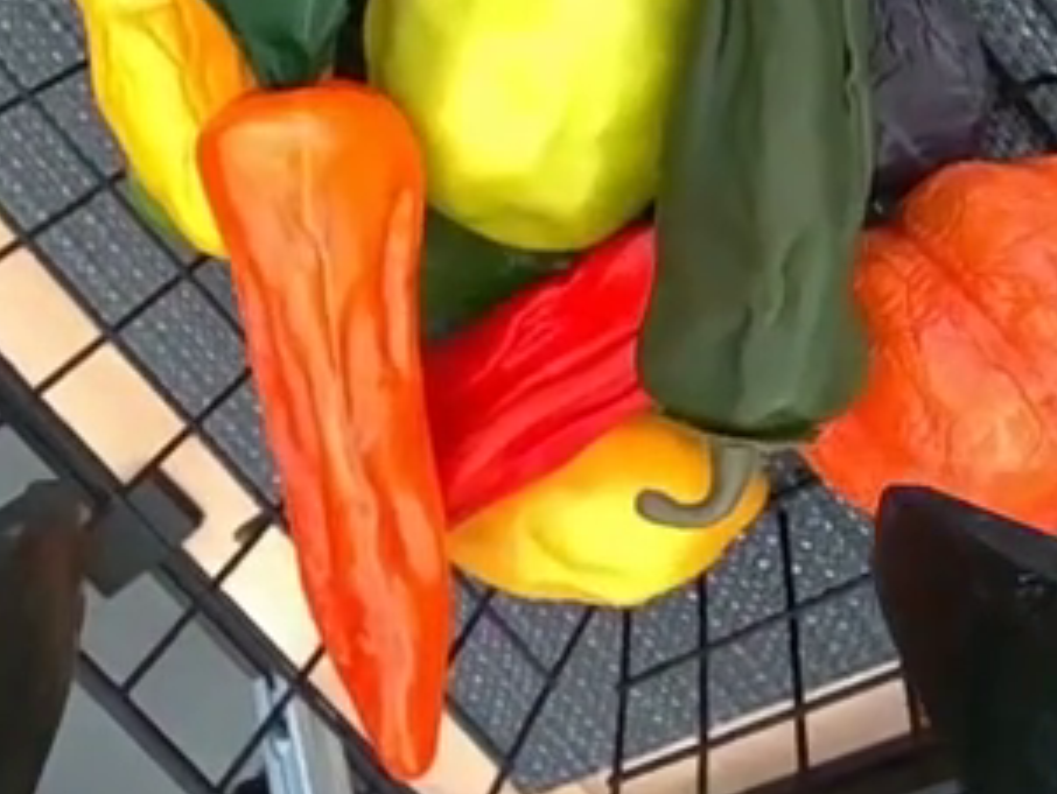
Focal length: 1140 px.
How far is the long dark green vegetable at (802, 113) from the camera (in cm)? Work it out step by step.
True span ~ 2.9 cm
Edge pixels: (681, 107), (870, 117)
Apparent span = sqrt((870 - 681)**2 + (117 - 107)**2) = 189 px
Depth = focal length * true span / apparent span = 1140 * 2.9 / 189 = 17.5 cm
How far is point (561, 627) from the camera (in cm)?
33.4
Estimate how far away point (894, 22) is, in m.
0.202
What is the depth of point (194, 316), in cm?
32.9
